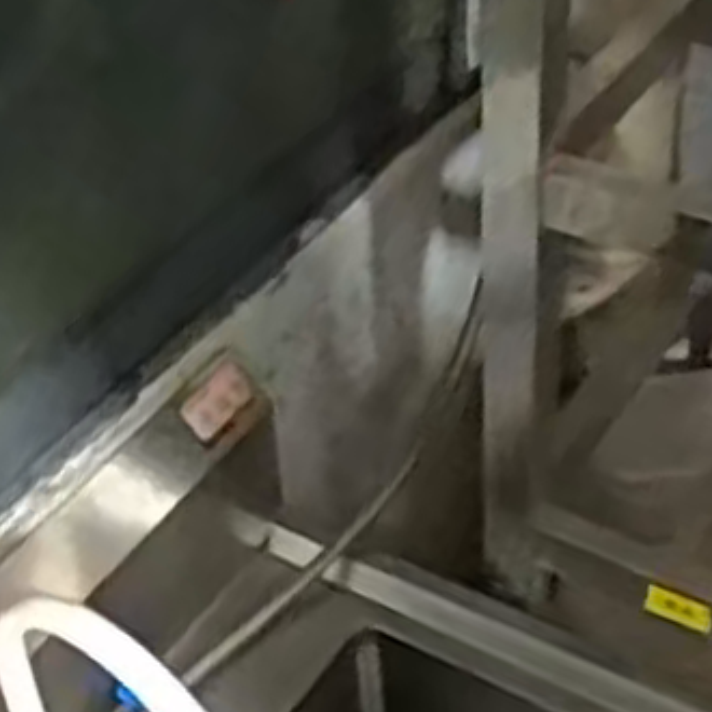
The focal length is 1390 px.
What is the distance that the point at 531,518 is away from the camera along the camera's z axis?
3.270 ft

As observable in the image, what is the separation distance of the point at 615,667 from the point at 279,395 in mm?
331

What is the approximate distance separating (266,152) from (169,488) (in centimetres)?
29.3

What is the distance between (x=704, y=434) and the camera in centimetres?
139.8

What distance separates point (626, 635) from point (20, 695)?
438 mm

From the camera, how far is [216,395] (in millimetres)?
1029

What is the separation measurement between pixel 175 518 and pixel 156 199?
239 mm

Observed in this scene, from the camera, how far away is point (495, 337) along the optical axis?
3.210 ft

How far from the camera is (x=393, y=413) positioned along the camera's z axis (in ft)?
4.500

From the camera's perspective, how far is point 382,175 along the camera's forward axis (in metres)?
1.199

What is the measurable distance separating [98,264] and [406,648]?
0.357 m

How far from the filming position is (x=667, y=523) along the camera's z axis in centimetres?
127.1

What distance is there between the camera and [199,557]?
1.086 meters

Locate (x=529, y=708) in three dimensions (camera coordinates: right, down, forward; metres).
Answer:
(0.119, 0.242, 1.010)

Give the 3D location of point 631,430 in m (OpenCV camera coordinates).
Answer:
(0.267, 0.070, 1.398)

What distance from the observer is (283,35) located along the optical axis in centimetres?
109.5

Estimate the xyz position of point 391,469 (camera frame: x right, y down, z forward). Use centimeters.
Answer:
(3.3, 10.6, 136.4)
